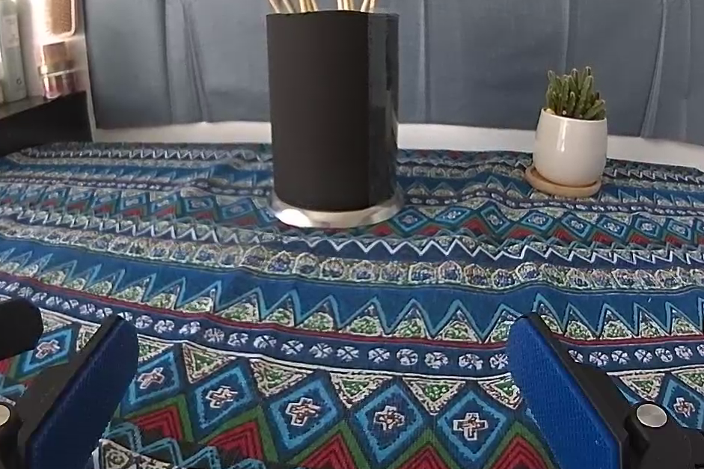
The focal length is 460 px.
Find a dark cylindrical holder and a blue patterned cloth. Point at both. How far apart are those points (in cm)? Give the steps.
Dark cylindrical holder: at (332, 61), depth ≈ 32.2 cm
Blue patterned cloth: at (324, 452), depth ≈ 15.9 cm
Difference in the image plane ≈ 19.5 cm
Depth difference = 32.2 - 15.9 = 16.3 cm
Distance = √(difference in the image plane² + depth difference²) = √(19.5² + 16.3²) = 25.4 cm
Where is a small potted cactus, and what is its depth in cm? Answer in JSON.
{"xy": [573, 132], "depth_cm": 38.1}
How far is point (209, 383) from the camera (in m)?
0.20
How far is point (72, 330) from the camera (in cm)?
23.1
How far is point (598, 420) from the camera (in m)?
0.06
